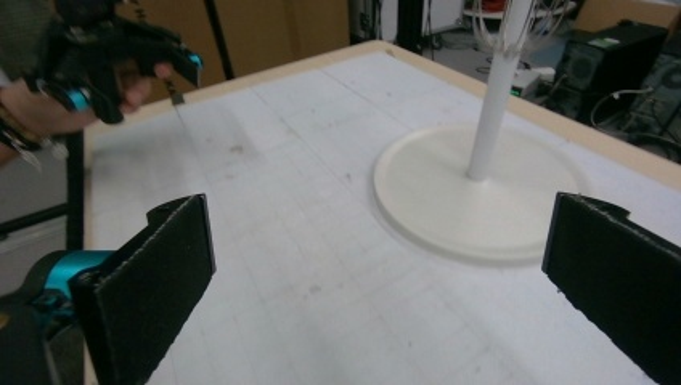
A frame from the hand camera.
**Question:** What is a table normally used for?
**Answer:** A table is normally used to provide a flat surface for placing or working on objects.

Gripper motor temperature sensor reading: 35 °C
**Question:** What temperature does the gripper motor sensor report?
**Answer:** 35 °C

**Question:** From the camera, how far is the spot at pixel <628, 50> in cm?
**Answer:** Depth: 132.2 cm.

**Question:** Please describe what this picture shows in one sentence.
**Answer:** The picture shows a white-covered table with a pale stand on it, viewed between two black gripper fingers, while a person's hand holds a black and turquoise device at the left.

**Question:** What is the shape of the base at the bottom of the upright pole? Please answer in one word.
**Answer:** Round

